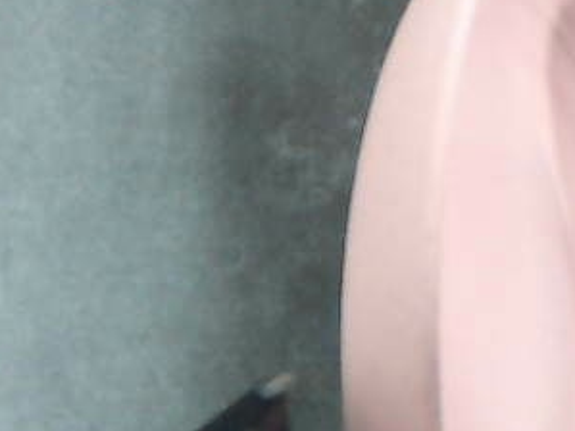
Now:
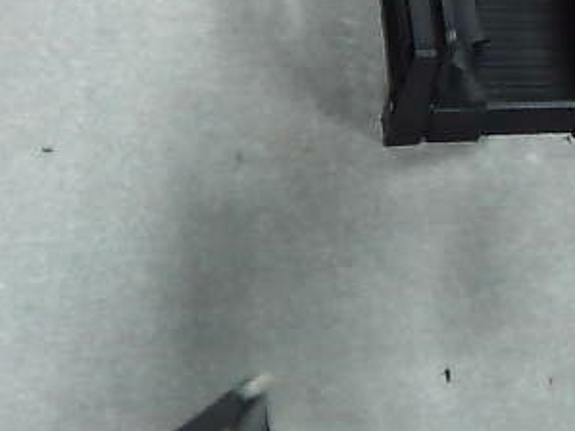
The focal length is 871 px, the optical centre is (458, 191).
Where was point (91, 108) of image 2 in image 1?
out of view
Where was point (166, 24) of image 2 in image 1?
[133, 343]
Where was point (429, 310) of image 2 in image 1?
out of view
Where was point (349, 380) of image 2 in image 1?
out of view
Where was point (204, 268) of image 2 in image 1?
out of view
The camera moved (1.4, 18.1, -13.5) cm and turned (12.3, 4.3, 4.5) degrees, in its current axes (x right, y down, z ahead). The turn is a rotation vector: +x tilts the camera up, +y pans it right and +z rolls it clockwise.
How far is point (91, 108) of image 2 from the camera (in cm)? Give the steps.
Same point in image 1: out of view, so can't triangulate
Depth ≈ 35.6 cm
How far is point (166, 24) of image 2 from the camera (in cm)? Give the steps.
Same point in image 1: (133, 343)
Lens distortion: small
Corrected for the turn = (133, 343) rotated by (-12.3, -4.3, -4.5) degrees = (53, 586)
Disparity in y = 586 - 24 = 562 px
Pixels from centre = 586 - 191 = 395 px
Depth = (focal length * move down - pixels from centre * move ahead) / disparity = (871 * 18.1 - 395 * (-13.5)) / 562 = (15765.1 - (-5332.5)) / 562 = 21097.6 / 562 = 37.5 cm
